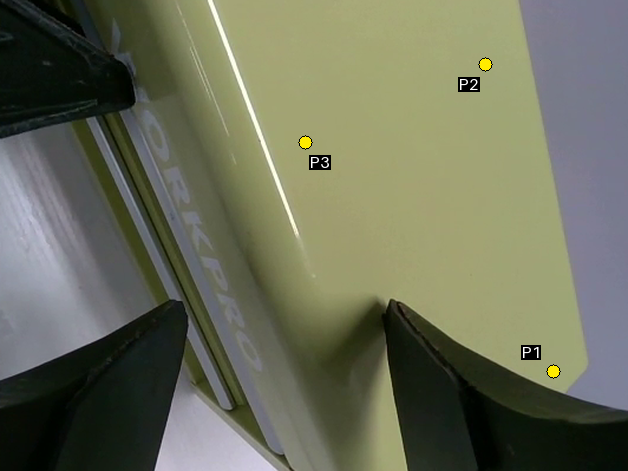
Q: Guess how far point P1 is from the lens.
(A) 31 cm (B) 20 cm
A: (B) 20 cm
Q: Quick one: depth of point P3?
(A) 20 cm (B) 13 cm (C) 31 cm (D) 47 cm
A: (B) 13 cm
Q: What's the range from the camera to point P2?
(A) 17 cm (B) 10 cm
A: (A) 17 cm
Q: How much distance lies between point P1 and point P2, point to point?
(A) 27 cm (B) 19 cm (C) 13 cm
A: (C) 13 cm
